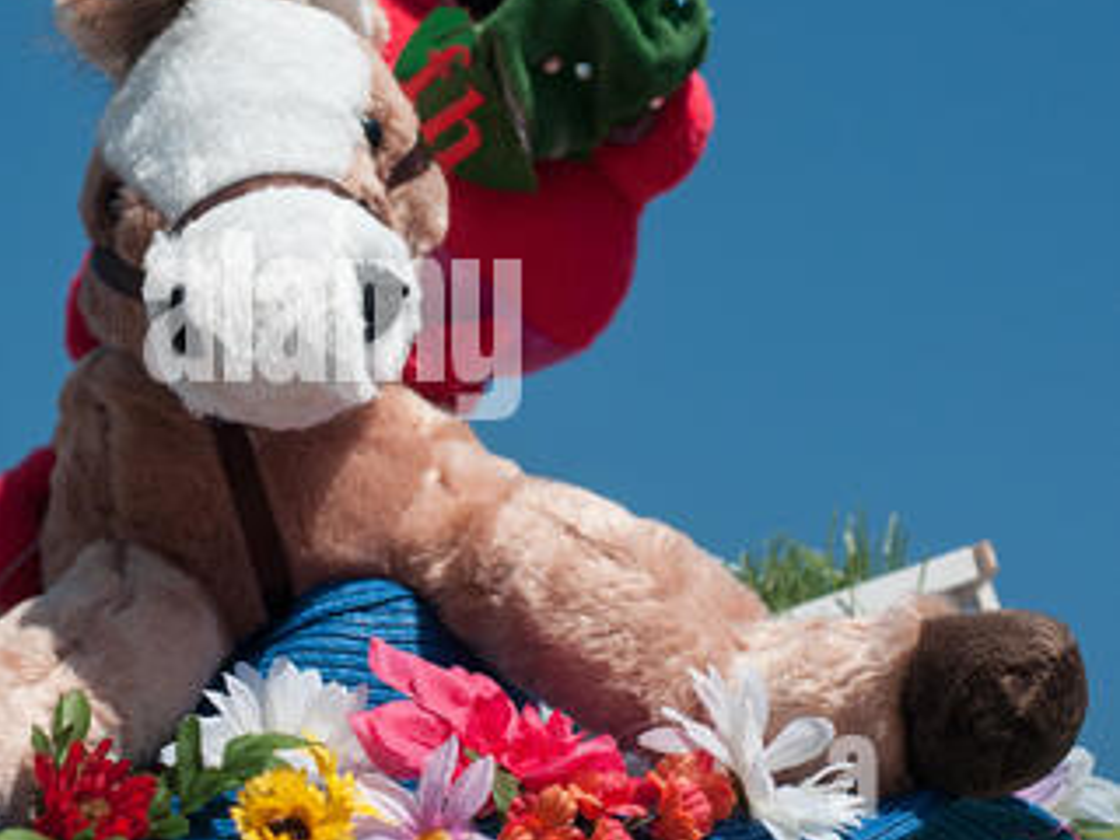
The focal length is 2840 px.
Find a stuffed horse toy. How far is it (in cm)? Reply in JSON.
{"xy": [313, 456], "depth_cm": 91.1}
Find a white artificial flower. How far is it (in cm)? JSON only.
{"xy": [764, 761], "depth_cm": 85.4}
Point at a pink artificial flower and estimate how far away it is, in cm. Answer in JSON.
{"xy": [470, 726], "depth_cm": 84.7}
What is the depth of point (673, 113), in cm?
107.8
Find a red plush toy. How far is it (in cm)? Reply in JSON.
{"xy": [558, 138], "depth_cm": 105.6}
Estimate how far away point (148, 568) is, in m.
0.908
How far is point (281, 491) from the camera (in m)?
0.908
